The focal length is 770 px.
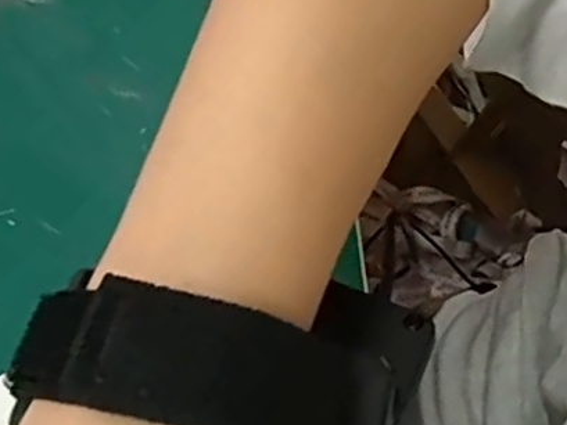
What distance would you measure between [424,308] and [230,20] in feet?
1.793

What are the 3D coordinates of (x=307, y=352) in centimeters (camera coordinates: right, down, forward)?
(0.4, 2.5, 13.9)

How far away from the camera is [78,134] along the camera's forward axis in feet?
1.020

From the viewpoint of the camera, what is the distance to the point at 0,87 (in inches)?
12.58

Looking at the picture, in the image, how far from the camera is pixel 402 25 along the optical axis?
0.521 ft

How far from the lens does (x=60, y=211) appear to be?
30.1 cm

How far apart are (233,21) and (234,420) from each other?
85 mm

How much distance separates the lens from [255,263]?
0.460ft

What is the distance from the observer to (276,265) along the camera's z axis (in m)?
0.142

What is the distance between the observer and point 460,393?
45.5 cm

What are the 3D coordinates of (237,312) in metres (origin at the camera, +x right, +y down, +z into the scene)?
(-0.007, 0.017, 0.134)

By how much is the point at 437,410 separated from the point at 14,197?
276mm

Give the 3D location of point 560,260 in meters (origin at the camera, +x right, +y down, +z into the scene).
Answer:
(0.168, 0.029, 0.457)

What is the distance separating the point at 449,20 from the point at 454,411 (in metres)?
0.335

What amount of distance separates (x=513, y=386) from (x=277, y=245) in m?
0.331

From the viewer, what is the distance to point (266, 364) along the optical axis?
0.133m

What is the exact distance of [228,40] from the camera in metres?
0.166
